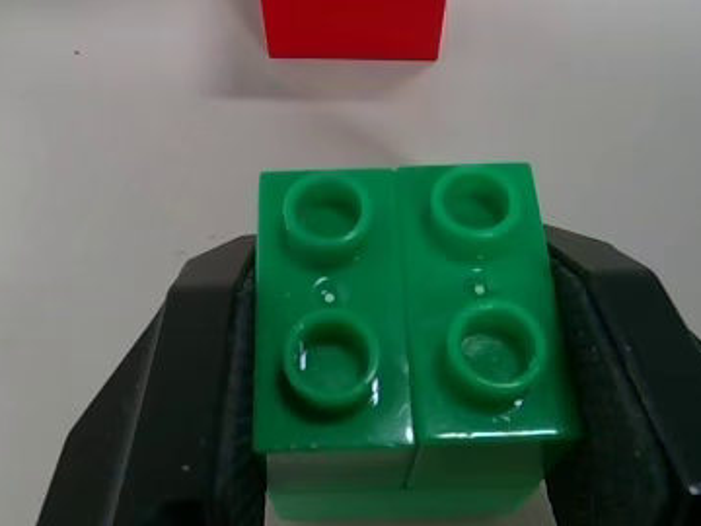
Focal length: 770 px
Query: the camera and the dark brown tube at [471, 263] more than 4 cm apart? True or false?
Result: can't see any dark brown tube
